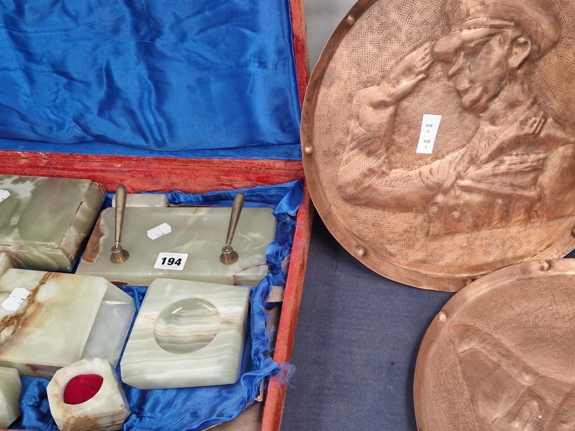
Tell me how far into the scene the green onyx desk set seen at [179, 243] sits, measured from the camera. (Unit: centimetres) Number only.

85.3

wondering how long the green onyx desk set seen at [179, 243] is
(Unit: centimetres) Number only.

22.8

